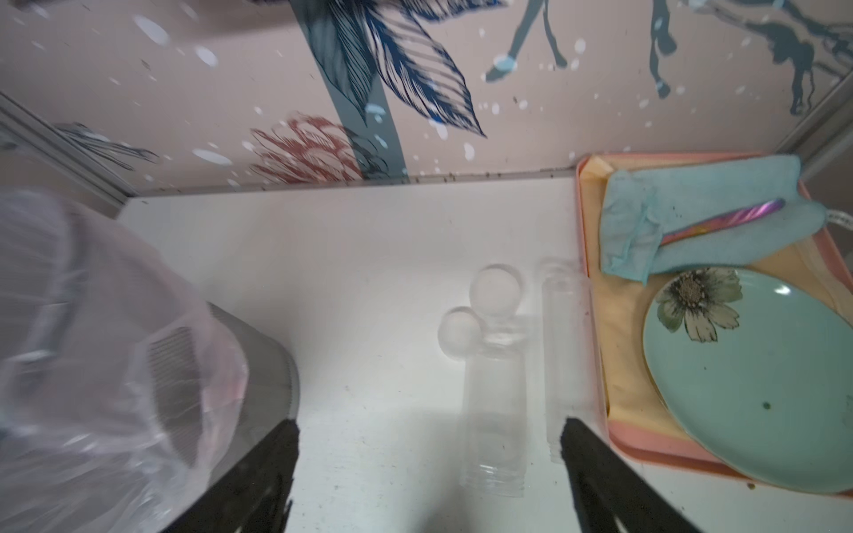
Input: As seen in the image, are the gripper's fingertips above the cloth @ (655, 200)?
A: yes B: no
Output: B
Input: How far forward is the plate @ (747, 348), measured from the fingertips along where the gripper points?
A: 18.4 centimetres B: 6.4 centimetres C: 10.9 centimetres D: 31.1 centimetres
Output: A
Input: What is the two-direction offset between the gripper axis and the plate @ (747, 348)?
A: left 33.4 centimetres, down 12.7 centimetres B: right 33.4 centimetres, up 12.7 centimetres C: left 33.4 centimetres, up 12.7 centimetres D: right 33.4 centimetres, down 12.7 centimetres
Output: D
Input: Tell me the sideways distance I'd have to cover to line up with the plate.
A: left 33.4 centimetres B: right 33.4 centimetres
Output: B
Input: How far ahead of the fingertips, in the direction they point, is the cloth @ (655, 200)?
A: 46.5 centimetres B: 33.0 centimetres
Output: B
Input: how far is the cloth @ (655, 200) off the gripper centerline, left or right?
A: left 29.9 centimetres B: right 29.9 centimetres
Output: B
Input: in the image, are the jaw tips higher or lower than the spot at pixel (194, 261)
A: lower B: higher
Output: A
